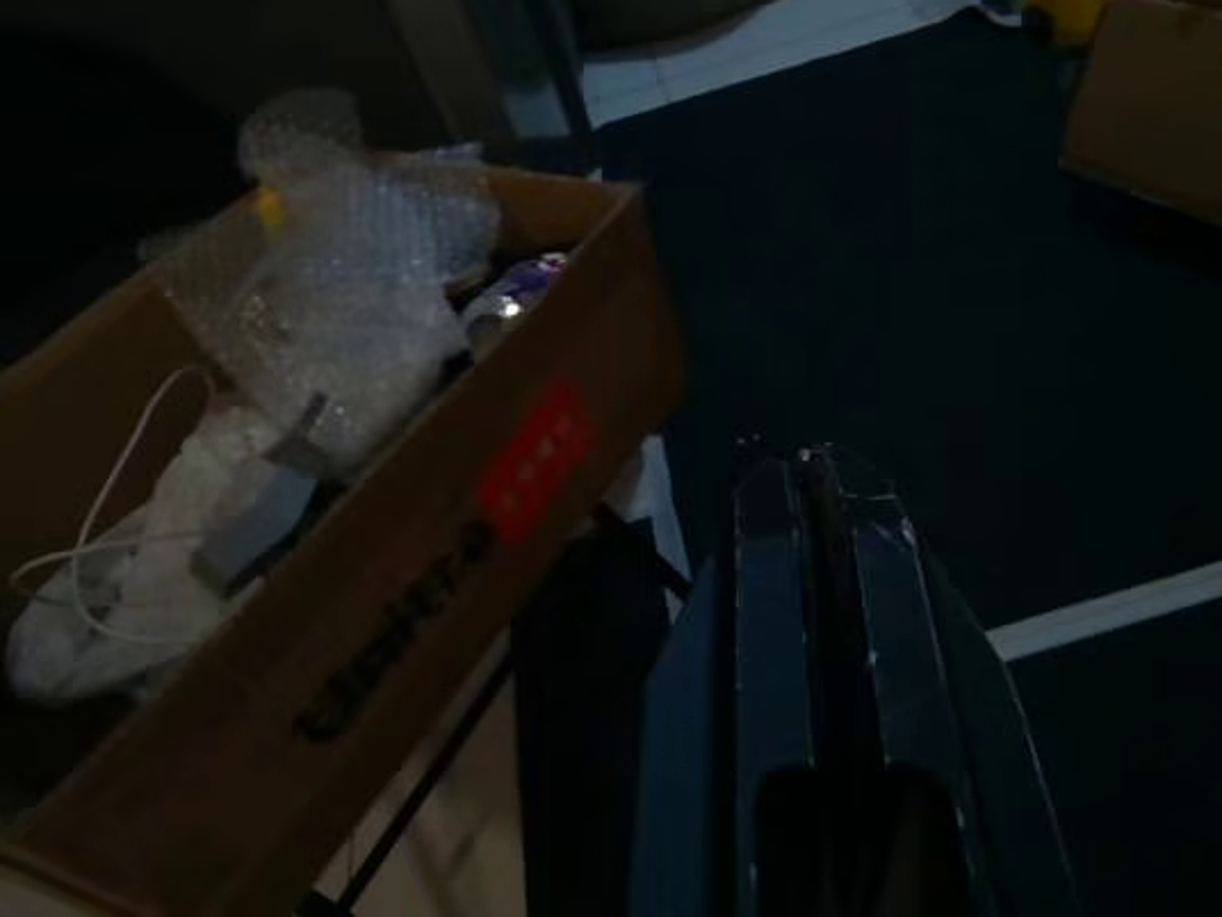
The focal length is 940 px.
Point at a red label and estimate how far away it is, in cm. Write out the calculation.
Location: (518, 484)
Endpoints: (492, 523), (581, 399)
Apparent size = sqrt((581 - 492)**2 + (523 - 399)**2) = 153 px
Physical size ~ 9.2 cm
Distance = focal length * physical size / apparent size = 940 * 9.2 / 153 = 56.5 cm
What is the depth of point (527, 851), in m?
0.852
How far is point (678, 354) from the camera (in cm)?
67.4
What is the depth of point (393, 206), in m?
0.617
